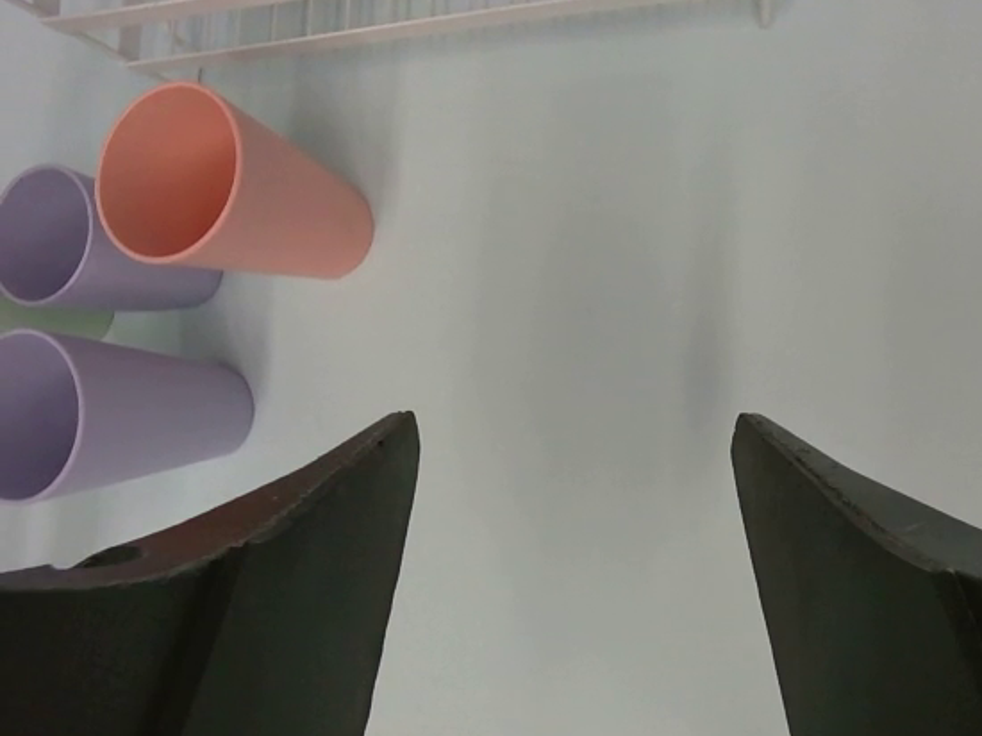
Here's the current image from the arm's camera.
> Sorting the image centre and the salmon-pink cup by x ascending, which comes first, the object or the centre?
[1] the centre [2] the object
[2] the object
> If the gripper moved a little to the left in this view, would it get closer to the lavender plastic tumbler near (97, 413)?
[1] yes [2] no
[1] yes
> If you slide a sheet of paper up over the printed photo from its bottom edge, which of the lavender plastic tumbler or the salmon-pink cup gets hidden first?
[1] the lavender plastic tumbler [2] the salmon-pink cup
[1] the lavender plastic tumbler
